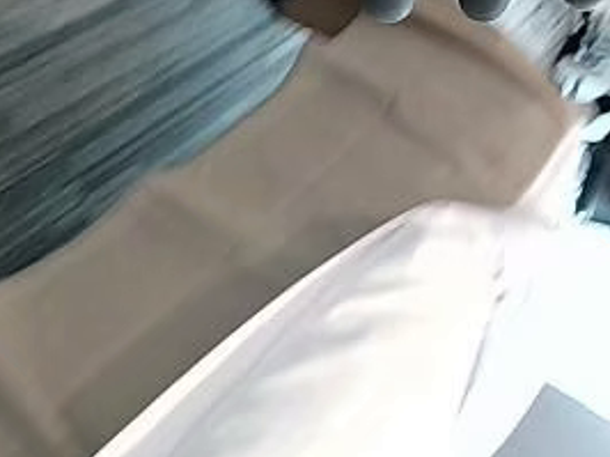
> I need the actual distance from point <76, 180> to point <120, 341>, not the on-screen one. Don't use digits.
forty-three centimetres
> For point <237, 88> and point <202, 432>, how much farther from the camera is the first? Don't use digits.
sixty centimetres
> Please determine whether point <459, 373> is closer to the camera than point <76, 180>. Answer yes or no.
yes
